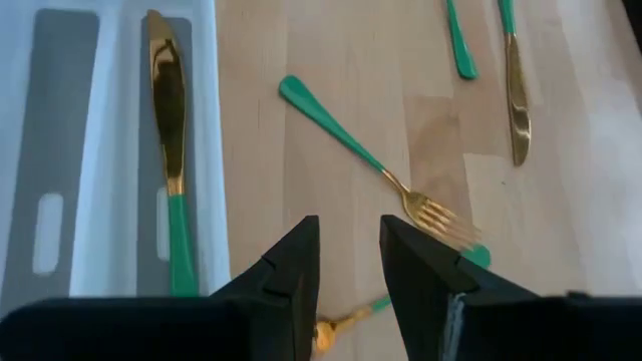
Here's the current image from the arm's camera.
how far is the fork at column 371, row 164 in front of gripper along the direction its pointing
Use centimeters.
12.9
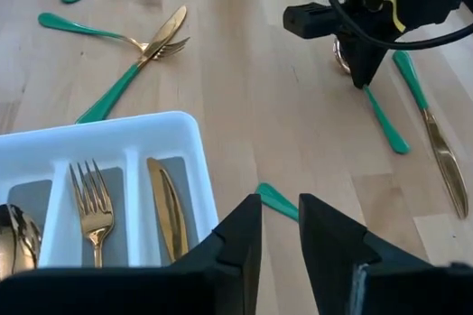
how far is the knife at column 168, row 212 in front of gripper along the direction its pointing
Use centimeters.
12.5
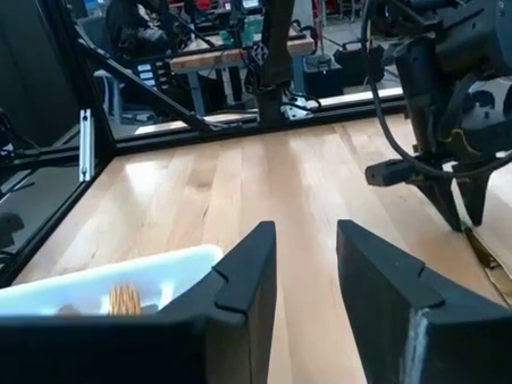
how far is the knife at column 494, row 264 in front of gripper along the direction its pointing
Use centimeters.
21.4
